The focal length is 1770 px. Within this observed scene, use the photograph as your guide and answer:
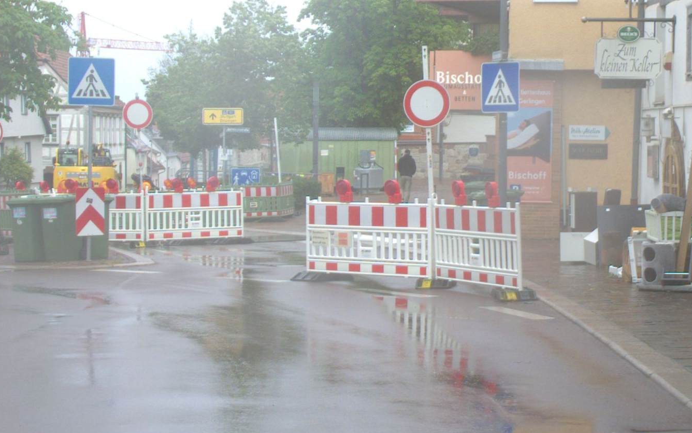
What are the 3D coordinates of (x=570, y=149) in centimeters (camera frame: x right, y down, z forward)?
(436, -129, 3452)

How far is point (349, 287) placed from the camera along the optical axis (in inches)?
887

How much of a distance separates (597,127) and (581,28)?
1937 millimetres

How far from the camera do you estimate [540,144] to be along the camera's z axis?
3456 cm

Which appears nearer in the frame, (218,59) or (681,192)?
(681,192)

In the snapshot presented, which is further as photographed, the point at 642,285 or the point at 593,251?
the point at 593,251

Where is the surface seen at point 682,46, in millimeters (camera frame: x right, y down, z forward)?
(4808, -2411, 25342)

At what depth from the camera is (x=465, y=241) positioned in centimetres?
2177

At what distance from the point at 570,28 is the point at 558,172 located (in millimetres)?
2774

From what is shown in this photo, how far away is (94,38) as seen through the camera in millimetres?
31965

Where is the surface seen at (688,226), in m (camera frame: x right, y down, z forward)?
(4.07, 0.12, 21.09)

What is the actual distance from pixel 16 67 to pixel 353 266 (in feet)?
34.3

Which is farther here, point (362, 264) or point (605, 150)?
point (605, 150)

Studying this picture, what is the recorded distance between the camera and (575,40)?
1346 inches

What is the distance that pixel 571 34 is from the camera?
112 feet

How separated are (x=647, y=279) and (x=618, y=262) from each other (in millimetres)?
3128

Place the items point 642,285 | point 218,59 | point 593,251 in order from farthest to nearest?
point 218,59
point 593,251
point 642,285

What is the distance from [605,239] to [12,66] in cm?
1140

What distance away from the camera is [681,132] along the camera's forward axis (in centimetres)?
2250

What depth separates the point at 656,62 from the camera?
23614mm

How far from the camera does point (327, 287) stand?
893 inches

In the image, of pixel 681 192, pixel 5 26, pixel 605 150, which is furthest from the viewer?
pixel 605 150

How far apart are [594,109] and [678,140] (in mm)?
9862
